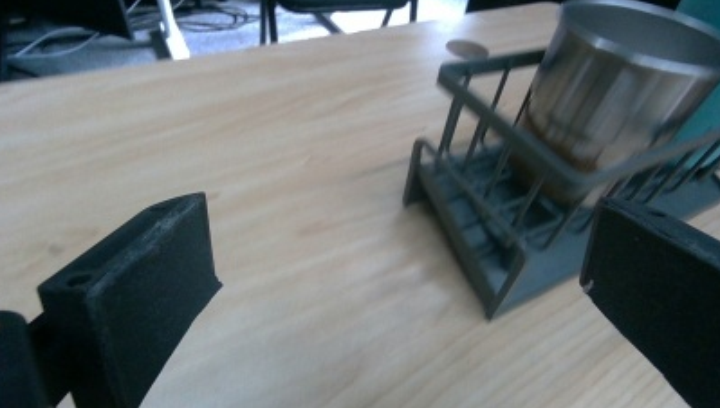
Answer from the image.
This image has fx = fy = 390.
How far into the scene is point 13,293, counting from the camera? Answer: The depth of point 13,293 is 20.2 centimetres.
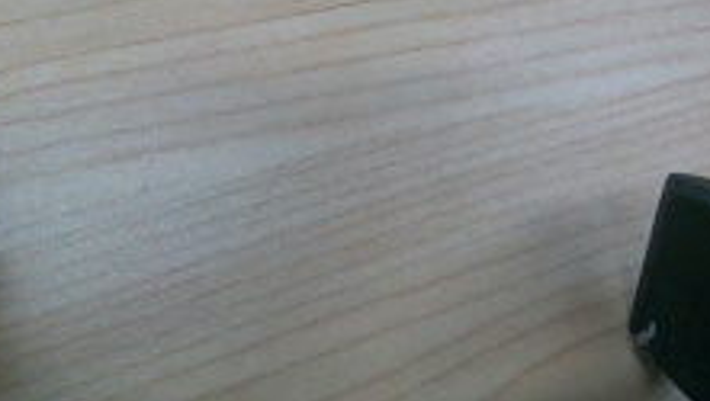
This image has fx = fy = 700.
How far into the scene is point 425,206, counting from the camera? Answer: The depth of point 425,206 is 11.0 centimetres.
